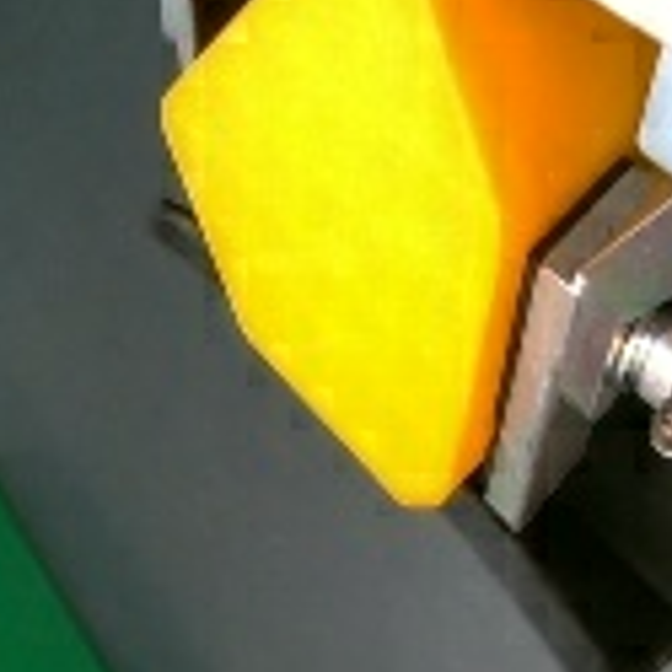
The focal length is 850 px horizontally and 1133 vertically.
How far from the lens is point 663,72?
0.342 feet

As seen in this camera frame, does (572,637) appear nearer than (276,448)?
Yes

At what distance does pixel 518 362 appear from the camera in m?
0.123

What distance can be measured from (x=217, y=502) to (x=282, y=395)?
35 mm

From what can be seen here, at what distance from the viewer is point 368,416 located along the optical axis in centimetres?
14.3

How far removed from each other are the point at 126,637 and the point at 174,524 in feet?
0.122

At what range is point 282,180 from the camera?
138mm

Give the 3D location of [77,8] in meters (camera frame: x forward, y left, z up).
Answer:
(0.321, 0.096, 0.090)

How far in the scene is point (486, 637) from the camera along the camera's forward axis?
0.215 m

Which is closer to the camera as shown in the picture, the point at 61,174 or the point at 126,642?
the point at 126,642

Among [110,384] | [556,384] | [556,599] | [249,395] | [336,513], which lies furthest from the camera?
[110,384]

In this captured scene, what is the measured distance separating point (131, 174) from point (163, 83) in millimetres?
26

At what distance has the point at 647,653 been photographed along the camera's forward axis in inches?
5.85

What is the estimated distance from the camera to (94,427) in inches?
11.81

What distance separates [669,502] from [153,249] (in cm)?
17.9

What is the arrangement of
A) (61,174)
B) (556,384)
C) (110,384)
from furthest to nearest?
(61,174), (110,384), (556,384)

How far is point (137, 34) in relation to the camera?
0.997ft

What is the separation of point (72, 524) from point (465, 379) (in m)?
0.217

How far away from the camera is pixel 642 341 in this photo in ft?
0.374

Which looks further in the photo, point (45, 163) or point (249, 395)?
point (45, 163)

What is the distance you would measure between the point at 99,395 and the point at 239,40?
7.31 inches

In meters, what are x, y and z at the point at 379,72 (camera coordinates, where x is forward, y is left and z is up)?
(0.115, -0.006, 0.026)

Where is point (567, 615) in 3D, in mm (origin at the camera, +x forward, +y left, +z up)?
(140, -39, -36)
